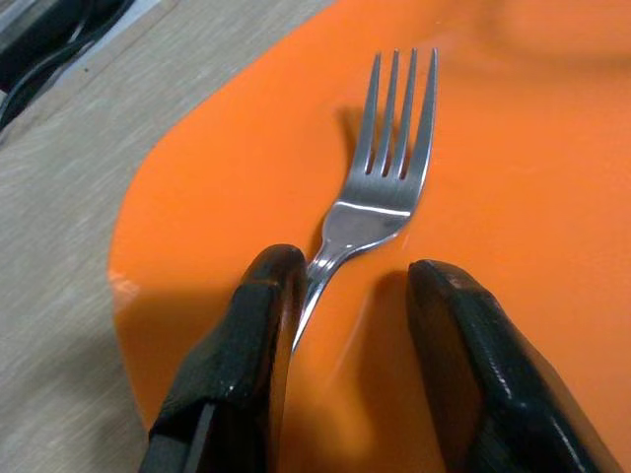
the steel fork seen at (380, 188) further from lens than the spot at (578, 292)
yes

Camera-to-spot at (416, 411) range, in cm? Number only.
9.0

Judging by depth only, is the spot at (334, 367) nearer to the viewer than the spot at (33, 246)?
yes

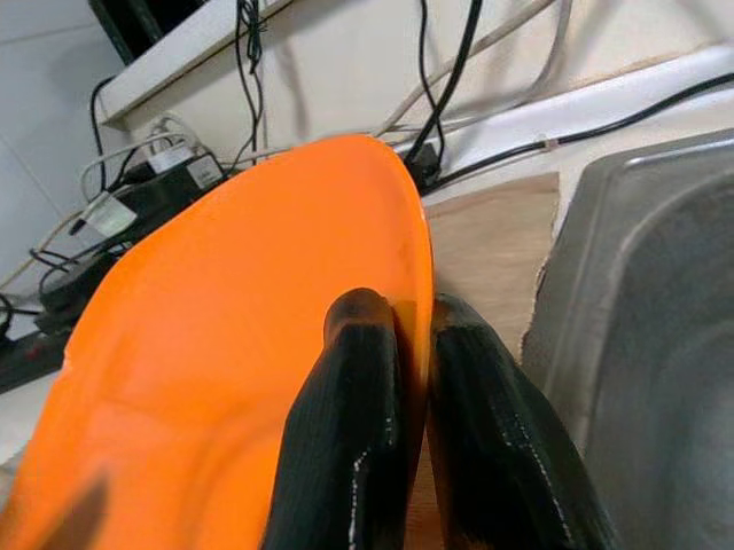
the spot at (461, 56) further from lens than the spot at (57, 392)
yes

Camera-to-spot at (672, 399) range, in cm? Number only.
23.3

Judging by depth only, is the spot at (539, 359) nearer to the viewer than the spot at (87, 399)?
yes

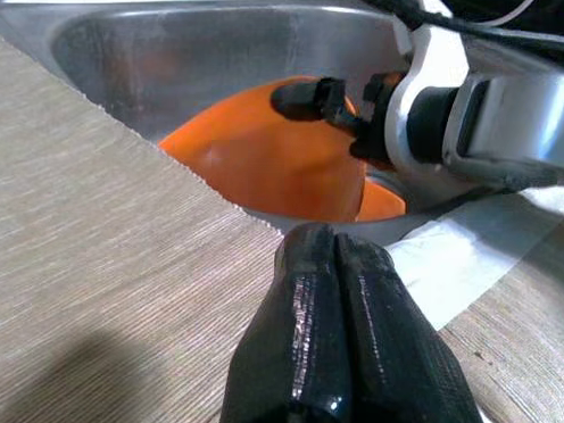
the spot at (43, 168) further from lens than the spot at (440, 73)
no

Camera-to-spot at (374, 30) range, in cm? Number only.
62.0

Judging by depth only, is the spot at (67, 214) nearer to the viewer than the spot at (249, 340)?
no

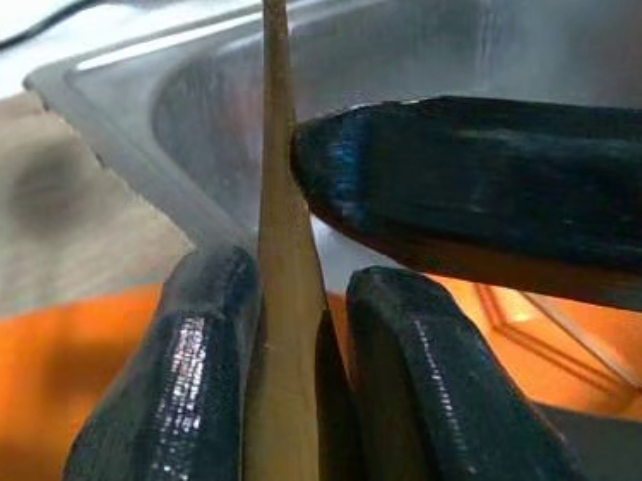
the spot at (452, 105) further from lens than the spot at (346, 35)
no

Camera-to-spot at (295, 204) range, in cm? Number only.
12.7

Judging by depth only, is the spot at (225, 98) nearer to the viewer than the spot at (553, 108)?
no

